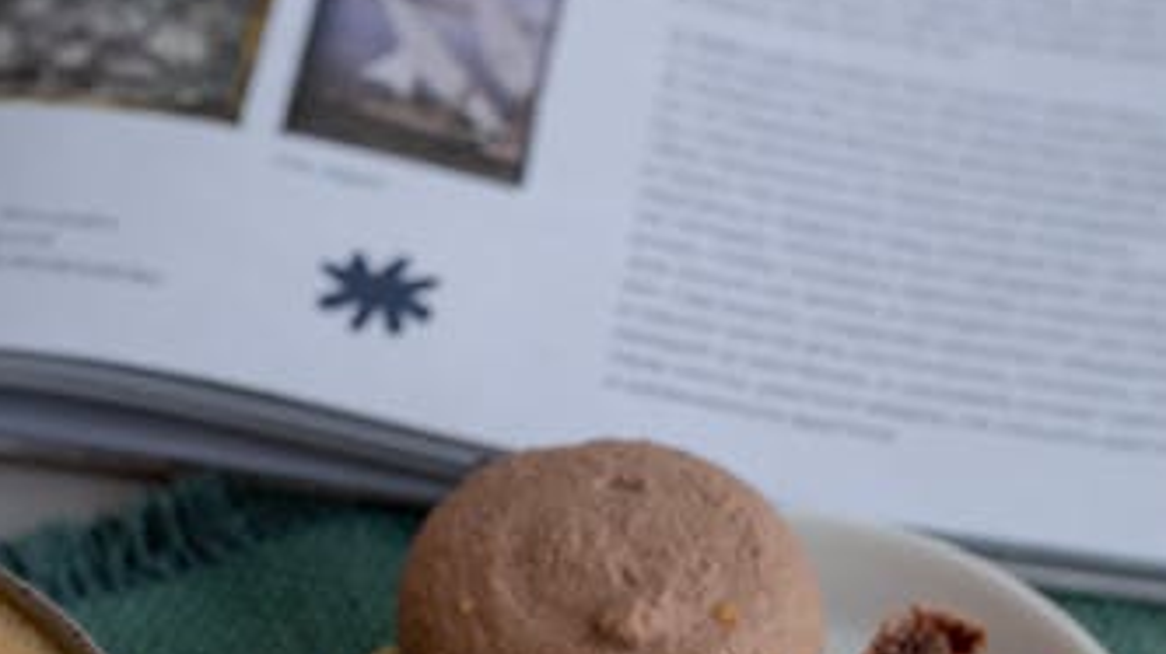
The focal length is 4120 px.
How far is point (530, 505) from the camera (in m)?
0.411
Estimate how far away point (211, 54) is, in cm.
47.8
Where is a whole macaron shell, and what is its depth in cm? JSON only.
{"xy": [611, 613], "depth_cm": 40.2}
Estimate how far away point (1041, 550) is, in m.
0.452
